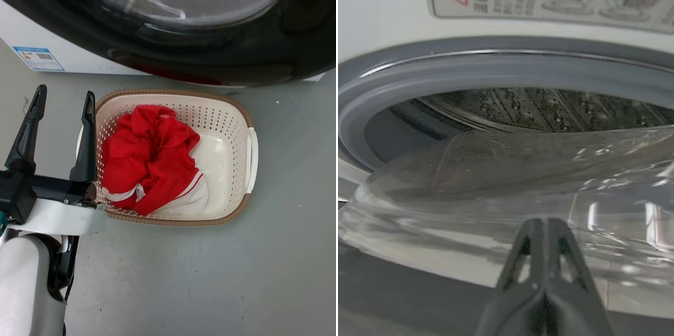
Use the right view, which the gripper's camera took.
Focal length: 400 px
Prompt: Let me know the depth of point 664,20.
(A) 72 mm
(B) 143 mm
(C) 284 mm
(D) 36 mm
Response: B

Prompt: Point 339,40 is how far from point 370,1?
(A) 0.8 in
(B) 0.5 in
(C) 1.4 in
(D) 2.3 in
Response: C

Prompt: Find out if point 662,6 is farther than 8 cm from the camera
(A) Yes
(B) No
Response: A

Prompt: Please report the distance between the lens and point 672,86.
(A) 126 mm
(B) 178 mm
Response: B

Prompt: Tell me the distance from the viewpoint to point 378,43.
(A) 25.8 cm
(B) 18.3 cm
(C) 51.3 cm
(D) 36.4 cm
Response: B

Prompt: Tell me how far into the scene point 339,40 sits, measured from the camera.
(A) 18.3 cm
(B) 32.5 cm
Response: A

